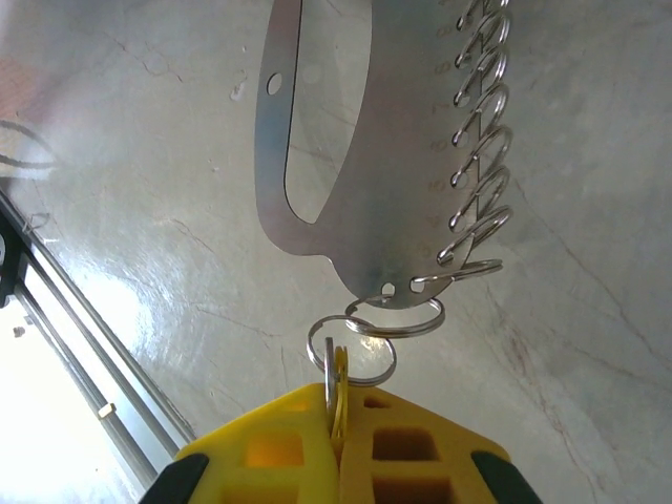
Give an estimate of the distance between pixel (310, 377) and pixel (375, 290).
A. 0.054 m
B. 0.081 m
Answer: A.
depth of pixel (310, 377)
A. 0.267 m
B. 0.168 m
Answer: B.
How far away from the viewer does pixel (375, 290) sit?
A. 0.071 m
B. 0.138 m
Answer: B.
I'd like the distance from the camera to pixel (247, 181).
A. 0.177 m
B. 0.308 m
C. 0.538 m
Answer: A.
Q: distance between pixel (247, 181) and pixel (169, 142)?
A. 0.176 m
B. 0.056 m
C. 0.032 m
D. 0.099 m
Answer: B.
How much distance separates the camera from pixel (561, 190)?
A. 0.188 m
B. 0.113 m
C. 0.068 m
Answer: B.
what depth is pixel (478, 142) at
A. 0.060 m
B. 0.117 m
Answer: B.
